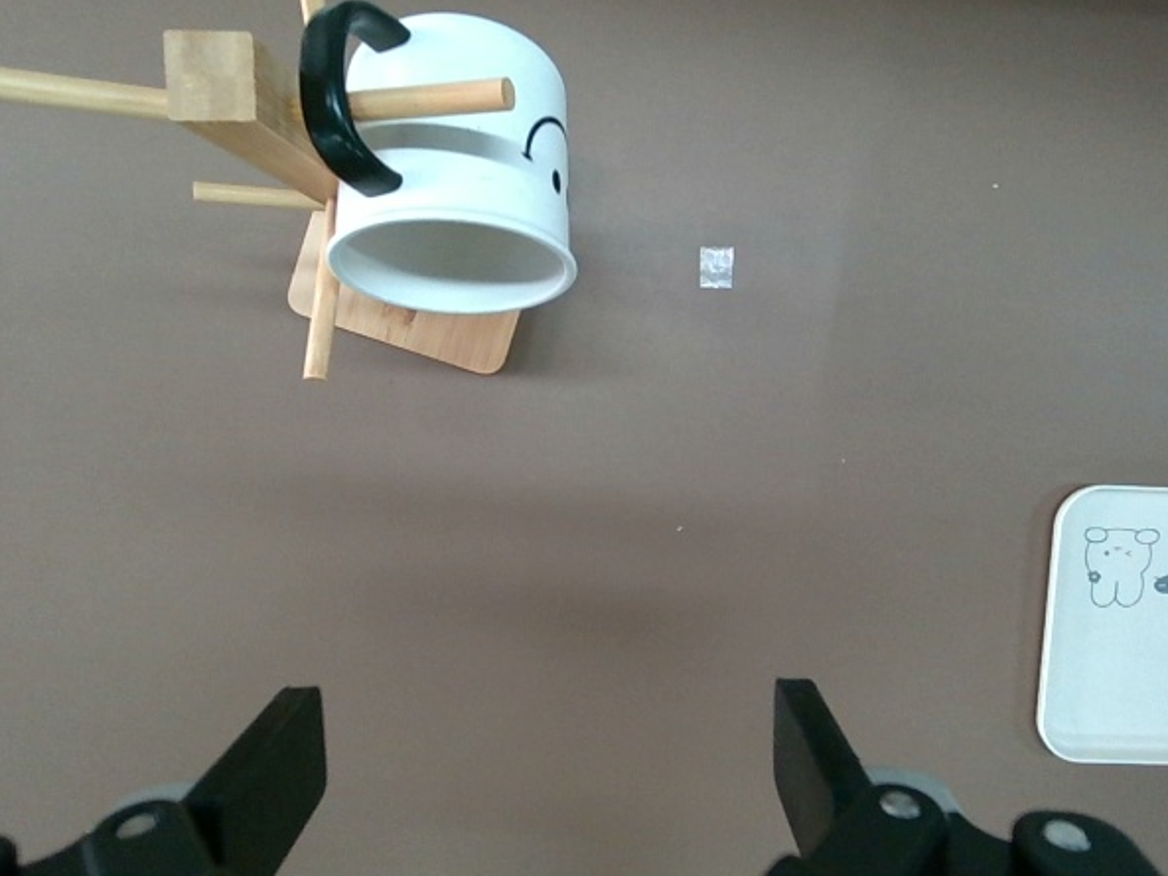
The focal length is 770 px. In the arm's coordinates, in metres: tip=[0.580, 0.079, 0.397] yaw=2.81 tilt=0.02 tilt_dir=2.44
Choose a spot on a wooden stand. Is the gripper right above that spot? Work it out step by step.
Wooden stand: at (229, 95)
Going straight down, the gripper lands at: (578, 443)
Error right in the picture ≈ -0.093 m
Error up in the picture ≈ 0.150 m
Picture right, in the arm's axes = (cos(yaw), sin(yaw)) = (cos(2.81), sin(2.81)) = (-0.946, 0.326)
Picture up, in the arm's axes = (-sin(yaw), cos(yaw)) = (-0.326, -0.946)
Move = error right × picture right + error up × picture up = -0.093 × (-0.946, 0.326) + 0.150 × (-0.326, -0.946) = (0.039, -0.172) m
Target = tip + move = (0.580, 0.079) + (0.039, -0.172) = (0.619, -0.093) m
Length of the move = √(0.039² + (-0.172)²) = 0.176 m
Lined up (within 0.02 m)? 0.176 ≥ 0.02, so no
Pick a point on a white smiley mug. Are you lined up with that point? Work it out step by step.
White smiley mug: at (452, 210)
Going straight down, the gripper lands at: (578, 443)
Error right in the picture ≈ -0.036 m
Error up in the picture ≈ 0.122 m
Picture right, in the arm's axes = (cos(yaw), sin(yaw)) = (cos(2.81), sin(2.81)) = (-0.946, 0.326)
Picture up, in the arm's axes = (-sin(yaw), cos(yaw)) = (-0.326, -0.946)
Move = error right × picture right + error up × picture up = -0.036 × (-0.946, 0.326) + 0.122 × (-0.326, -0.946) = (-0.006, -0.127) m
Target = tip + move = (0.580, 0.079) + (-0.006, -0.127) = (0.574, -0.048) m
Length of the move = √((-0.006)² + (-0.127)²) = 0.127 m
Lined up (within 0.02 m)? 0.127 ≥ 0.02, so no
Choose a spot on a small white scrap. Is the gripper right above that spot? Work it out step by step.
Small white scrap: at (717, 259)
Going straight down, the gripper lands at: (578, 443)
Error right in the picture ≈ 0.104 m
Error up in the picture ≈ 0.133 m
Picture right, in the arm's axes = (cos(yaw), sin(yaw)) = (cos(2.81), sin(2.81)) = (-0.946, 0.326)
Picture up, in the arm's axes = (-sin(yaw), cos(yaw)) = (-0.326, -0.946)
Move = error right × picture right + error up × picture up = 0.104 × (-0.946, 0.326) + 0.133 × (-0.326, -0.946) = (-0.142, -0.092) m
Target = tip + move = (0.580, 0.079) + (-0.142, -0.092) = (0.438, -0.013) m
Length of the move = √((-0.142)² + (-0.092)²) = 0.169 m
Lined up (within 0.02 m)? 0.169 ≥ 0.02, so no
